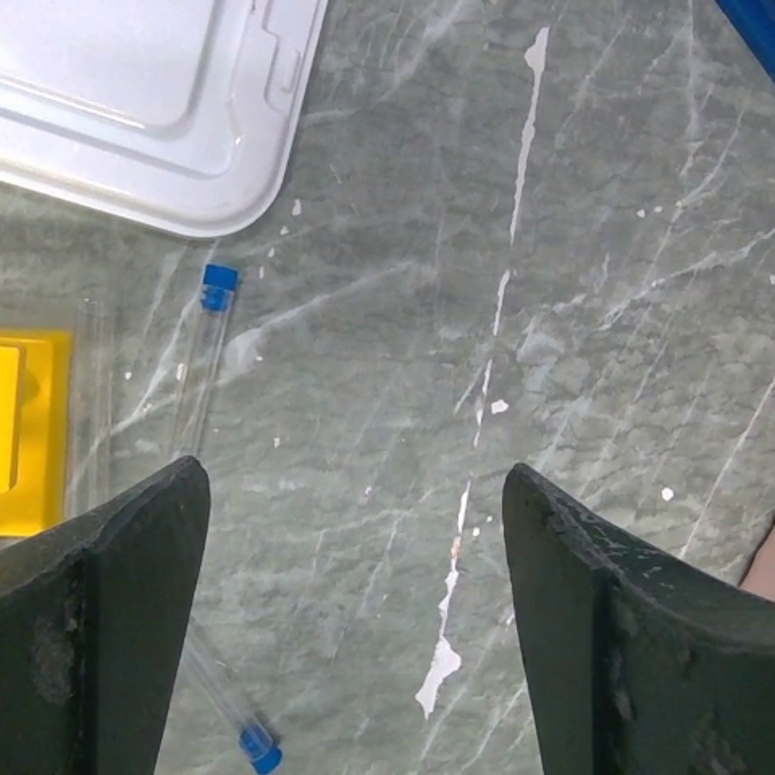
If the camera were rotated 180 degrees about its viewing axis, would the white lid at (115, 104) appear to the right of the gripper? yes
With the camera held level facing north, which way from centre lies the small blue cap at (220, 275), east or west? west
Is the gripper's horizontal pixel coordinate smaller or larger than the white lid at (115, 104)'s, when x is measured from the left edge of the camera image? larger
